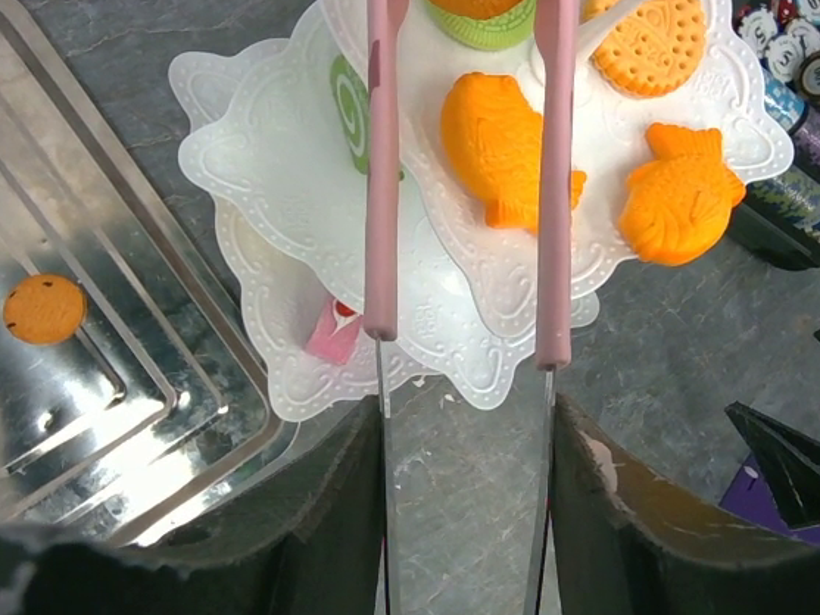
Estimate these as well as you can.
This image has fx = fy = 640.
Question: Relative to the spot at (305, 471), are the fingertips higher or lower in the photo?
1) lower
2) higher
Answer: 2

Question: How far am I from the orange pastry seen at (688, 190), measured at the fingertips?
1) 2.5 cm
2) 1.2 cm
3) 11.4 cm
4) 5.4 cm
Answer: 3

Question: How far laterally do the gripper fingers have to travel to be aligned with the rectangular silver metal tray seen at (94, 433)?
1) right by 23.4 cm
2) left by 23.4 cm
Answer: 2

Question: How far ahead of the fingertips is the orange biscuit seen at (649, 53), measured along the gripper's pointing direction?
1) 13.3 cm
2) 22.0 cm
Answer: 1

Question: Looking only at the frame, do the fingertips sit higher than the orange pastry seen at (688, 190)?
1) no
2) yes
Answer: 1

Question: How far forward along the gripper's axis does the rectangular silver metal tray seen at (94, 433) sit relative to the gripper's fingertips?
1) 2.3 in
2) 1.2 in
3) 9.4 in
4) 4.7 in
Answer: 4

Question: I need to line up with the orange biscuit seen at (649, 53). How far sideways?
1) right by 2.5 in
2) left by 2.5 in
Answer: 1

